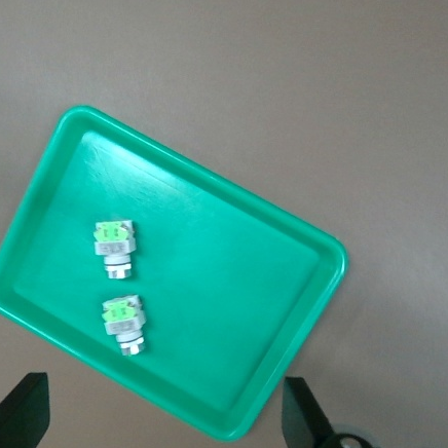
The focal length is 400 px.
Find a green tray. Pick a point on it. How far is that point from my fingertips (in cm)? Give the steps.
Where the fingertips would meet: at (166, 399), depth ≈ 16.4 cm
Green tray: at (234, 277), depth ≈ 43.8 cm
Ahead = object depth − fingertip depth = 43.8 − 16.4 = 27.4 cm
Right of the fingertips ≈ 5.8 cm
Down from the fingertips ≈ -3.0 cm
Straight-line distance = √(ahead² + right² + down²) = √(27.4² + 5.8² + (-3.0)²) = 28.2 cm
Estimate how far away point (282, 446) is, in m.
0.455
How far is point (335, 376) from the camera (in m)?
0.439
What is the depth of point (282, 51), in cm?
40.5
